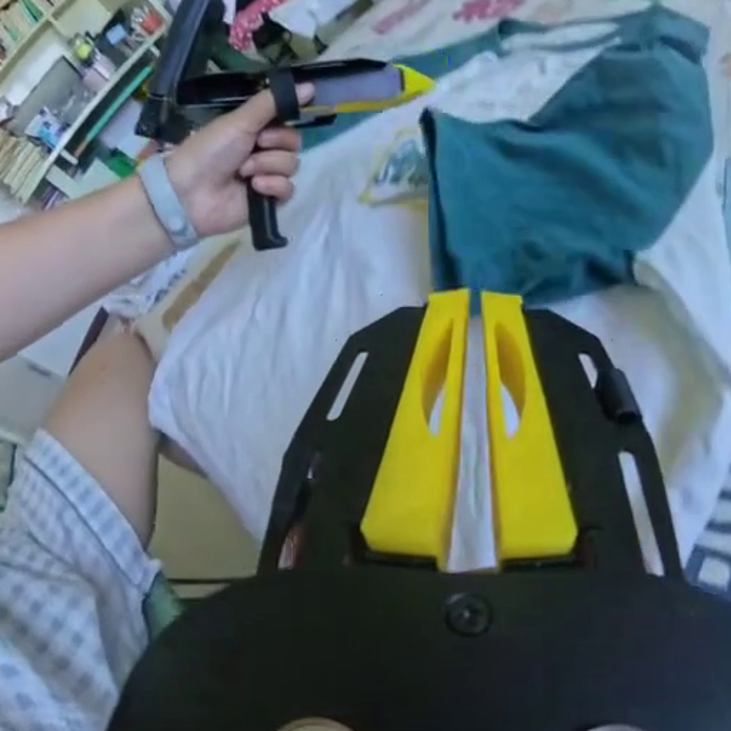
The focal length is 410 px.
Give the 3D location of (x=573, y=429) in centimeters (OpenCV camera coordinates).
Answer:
(4.0, 1.3, 7.2)

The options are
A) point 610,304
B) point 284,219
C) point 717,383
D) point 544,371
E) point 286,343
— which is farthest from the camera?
point 284,219

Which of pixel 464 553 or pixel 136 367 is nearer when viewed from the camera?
pixel 464 553

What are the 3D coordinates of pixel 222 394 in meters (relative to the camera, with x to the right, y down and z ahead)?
(-0.147, 0.031, 0.413)

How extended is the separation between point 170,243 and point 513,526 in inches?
11.41

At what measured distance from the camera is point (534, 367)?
86 millimetres

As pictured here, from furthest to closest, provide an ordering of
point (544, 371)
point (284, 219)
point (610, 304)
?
point (284, 219), point (610, 304), point (544, 371)

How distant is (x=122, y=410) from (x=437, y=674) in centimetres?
59.4

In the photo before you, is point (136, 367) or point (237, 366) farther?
point (136, 367)

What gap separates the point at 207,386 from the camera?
43.7 centimetres

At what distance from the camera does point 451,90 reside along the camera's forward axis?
38.6 centimetres

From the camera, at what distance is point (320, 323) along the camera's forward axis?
1.156 feet

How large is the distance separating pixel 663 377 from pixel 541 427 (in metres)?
0.149

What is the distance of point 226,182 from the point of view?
26.0 centimetres

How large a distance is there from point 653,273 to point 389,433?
18.6cm

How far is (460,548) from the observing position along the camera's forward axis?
0.688ft

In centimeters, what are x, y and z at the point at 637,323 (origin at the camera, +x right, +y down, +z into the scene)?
(14.7, -2.0, 18.6)

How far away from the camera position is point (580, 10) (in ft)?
1.058

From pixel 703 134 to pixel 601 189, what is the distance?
0.300 feet

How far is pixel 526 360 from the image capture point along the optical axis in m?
0.088

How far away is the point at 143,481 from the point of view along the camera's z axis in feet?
1.657

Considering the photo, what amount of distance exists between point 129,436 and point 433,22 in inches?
31.61

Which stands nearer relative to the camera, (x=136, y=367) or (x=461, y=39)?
(x=461, y=39)
